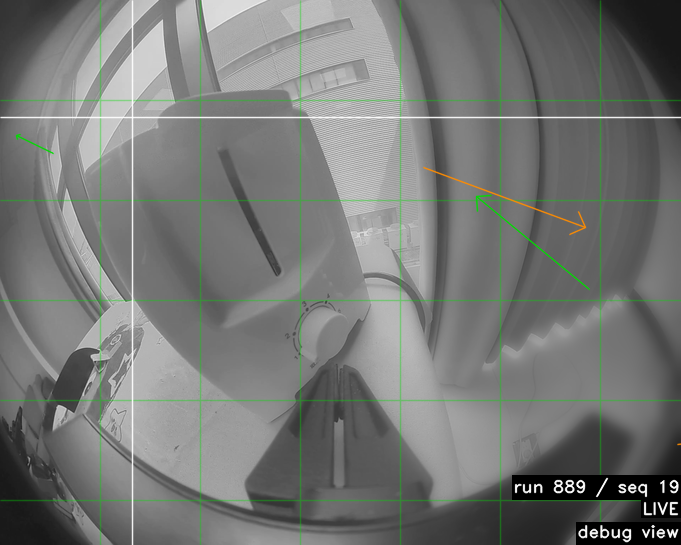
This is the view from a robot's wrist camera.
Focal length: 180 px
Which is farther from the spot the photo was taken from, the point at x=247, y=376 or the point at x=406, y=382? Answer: The point at x=406, y=382.
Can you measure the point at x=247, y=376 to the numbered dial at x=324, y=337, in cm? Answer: 4.3 centimeters.
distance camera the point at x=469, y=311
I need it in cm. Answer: 43.1 centimeters.
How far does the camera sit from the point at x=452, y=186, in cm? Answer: 30.3 centimeters.
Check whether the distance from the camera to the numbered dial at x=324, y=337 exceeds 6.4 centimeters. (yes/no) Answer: Yes.
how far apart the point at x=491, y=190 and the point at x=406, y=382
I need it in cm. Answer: 36.0 centimeters.
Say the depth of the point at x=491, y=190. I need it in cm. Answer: 26.1 centimeters.
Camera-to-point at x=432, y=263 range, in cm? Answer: 41.8 centimeters.
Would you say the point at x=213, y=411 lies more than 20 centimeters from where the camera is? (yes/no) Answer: No.
